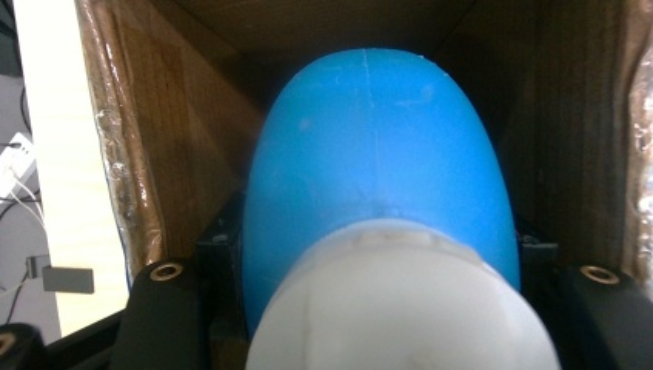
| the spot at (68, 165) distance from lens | 266 millimeters |
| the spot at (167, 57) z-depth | 82 millimeters |
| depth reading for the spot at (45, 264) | 294 millimeters |
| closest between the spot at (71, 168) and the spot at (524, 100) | the spot at (524, 100) |
